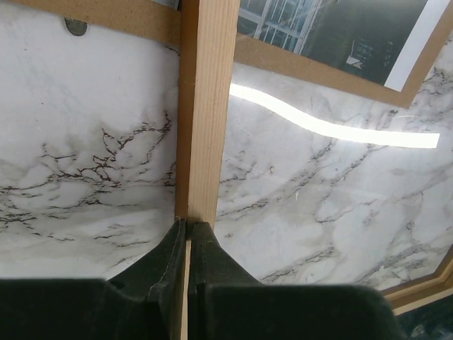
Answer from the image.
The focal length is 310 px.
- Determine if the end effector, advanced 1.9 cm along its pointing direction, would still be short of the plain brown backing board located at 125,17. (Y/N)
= Y
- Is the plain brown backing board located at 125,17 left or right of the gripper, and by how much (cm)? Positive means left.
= +2.3
